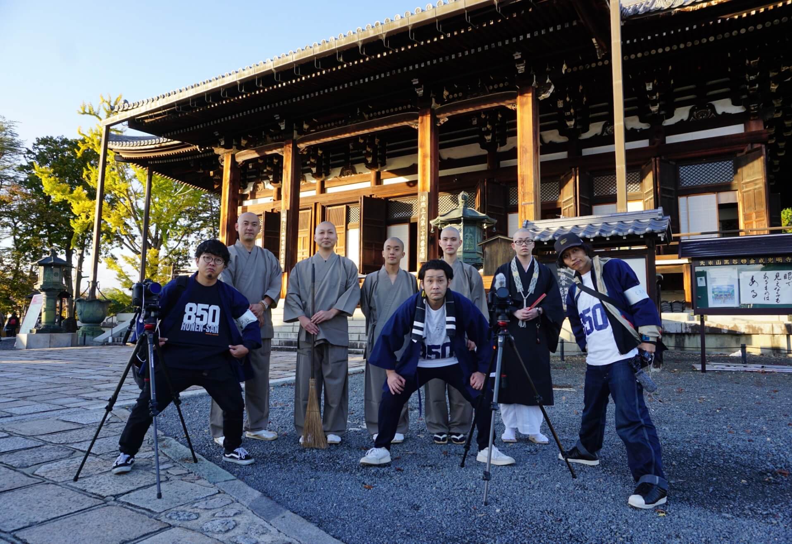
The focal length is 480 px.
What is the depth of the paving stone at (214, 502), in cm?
242.6
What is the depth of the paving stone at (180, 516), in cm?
226.0
